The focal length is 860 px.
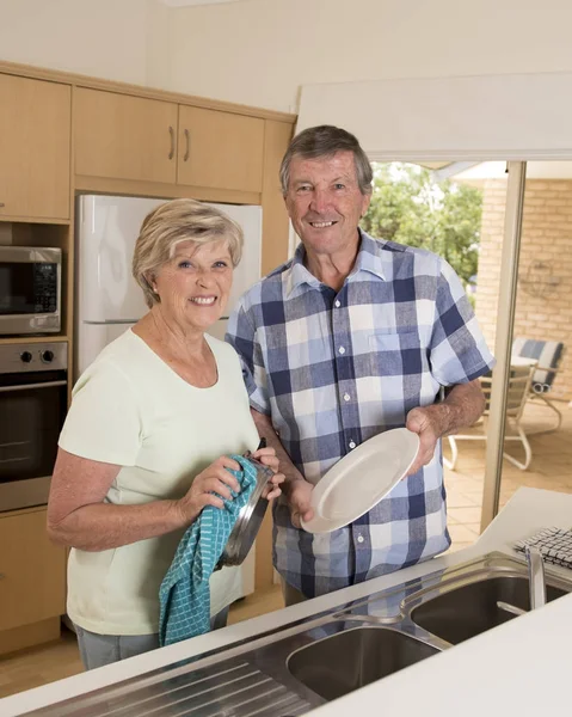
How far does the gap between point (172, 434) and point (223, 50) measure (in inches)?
126

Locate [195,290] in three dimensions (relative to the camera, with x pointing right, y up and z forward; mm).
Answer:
(-168, 125, 1592)

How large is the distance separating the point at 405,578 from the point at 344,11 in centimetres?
298

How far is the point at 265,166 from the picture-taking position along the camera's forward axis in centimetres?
391

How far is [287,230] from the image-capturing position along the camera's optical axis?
13.3 feet

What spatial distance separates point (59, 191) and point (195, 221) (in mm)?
1844

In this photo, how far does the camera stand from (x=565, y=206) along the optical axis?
3.63 metres

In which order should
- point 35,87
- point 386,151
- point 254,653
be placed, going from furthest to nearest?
point 386,151, point 35,87, point 254,653

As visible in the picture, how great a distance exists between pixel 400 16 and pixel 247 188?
1001 mm

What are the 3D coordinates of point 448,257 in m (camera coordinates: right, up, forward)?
(0.83, 0.51, 4.38)

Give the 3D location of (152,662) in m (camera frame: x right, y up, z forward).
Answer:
(-0.21, -0.47, 1.34)

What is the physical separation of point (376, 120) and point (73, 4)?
1509 mm

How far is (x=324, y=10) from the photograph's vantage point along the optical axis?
3967mm

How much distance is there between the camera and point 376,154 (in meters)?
3.84

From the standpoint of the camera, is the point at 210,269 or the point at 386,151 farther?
the point at 386,151

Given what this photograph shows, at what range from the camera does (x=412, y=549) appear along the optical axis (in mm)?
1914

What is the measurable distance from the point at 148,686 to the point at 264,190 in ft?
9.63

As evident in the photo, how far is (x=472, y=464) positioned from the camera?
4.12 meters

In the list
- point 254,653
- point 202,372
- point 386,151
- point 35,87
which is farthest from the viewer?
point 386,151

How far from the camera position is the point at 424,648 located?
143 cm

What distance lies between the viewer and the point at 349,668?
4.85 feet

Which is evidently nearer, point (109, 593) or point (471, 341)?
point (109, 593)
